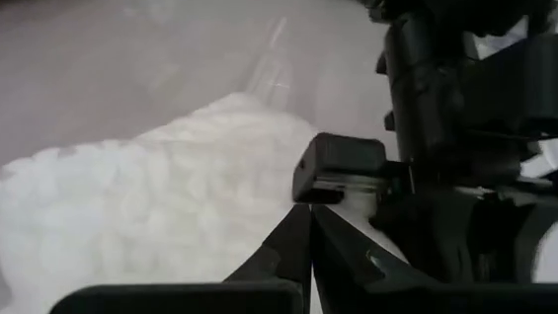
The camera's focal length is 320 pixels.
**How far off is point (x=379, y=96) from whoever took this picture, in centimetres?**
37.8 centimetres

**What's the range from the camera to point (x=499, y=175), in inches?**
6.3 inches

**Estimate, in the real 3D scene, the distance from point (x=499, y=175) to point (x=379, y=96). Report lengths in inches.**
9.1 inches

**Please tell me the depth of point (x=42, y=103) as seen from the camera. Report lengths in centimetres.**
27.0 centimetres

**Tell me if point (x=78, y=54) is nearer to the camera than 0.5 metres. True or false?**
True

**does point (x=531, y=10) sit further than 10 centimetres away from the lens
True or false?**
True

